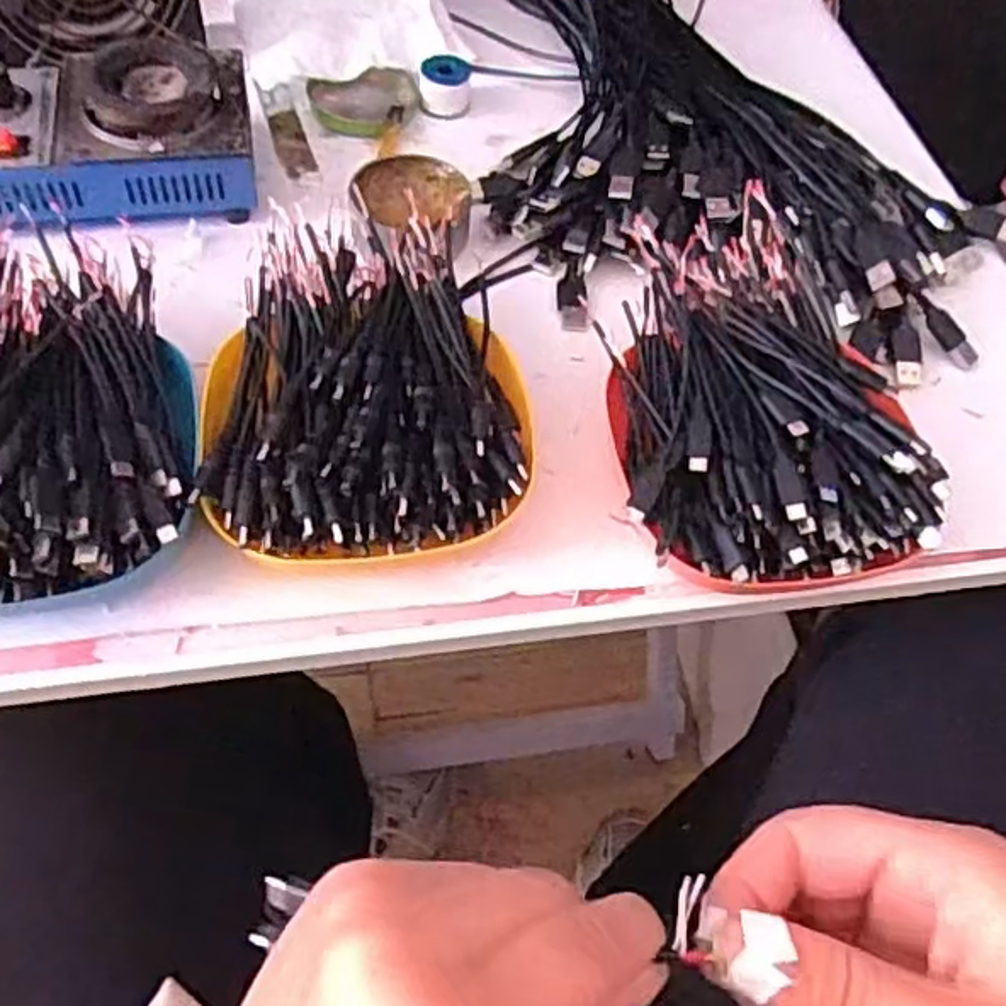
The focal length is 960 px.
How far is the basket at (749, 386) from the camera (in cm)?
43.3
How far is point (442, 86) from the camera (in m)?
0.571
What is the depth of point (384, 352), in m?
0.396
